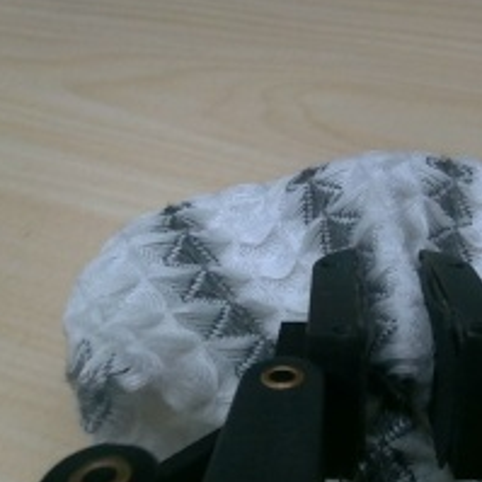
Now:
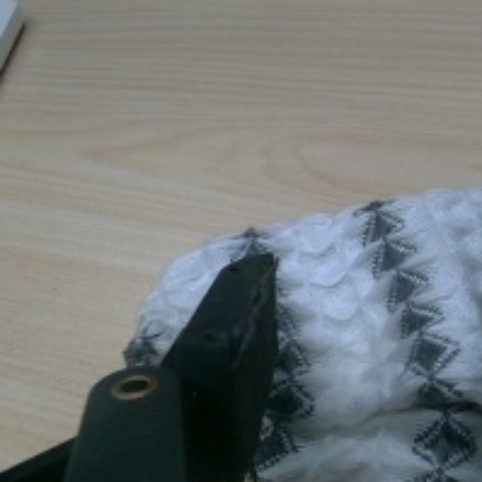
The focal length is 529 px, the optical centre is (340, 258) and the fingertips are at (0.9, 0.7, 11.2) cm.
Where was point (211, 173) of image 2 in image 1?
[206, 117]
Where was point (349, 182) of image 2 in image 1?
[355, 137]
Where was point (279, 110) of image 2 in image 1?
[282, 52]
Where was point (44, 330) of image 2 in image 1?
[14, 279]
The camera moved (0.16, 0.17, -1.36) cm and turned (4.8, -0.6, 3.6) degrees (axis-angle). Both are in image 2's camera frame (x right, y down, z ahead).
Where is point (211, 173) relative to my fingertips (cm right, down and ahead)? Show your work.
Same point in image 1: (206, 117)
Lens distortion: small
Corrected for the turn = (206, 117) rotated by (-4.8, 0.6, -3.6) degrees = (207, 172)
Parallax in x = 207 - 211 = -4 px, too small to triangulate
Depth by eye: about 20.3 cm
Right of the camera = (x - centre x) * depth / focal length = (211 - 340) * 20.3 / 529 = -5.0 cm
Down from the camera = (y - centre y) * depth / focal length = (173 - 258) * 20.3 / 529 = -3.3 cm
Offset = (right, down, depth) - fingertips = (-5.0, -3.3, 20.3) - (0.9, 0.7, 11.2) = (-5.9, -4.0, 9.1) cm
Would the fingertips close on that exact spot? no
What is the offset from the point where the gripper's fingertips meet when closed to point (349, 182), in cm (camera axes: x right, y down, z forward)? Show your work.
Same point in image 1: (355, 137)
Lens distortion: small
Corrected for the turn = (355, 137) rotated by (-4.8, 0.6, -3.6) degrees = (354, 182)
Parallax in x = 354 - 349 = 5 px, too small to triangulate
Depth by eye: about 19.2 cm
Right of the camera = (x - centre x) * depth / focal length = (349 - 340) * 19.2 / 529 = 0.3 cm
Down from the camera = (y - centre y) * depth / focal length = (182 - 258) * 19.2 / 529 = -2.8 cm
Offset = (right, down, depth) - fingertips = (0.3, -2.8, 19.2) - (0.9, 0.7, 11.2) = (-0.6, -3.5, 8.0) cm
Would the fingertips close on that exact spot? no
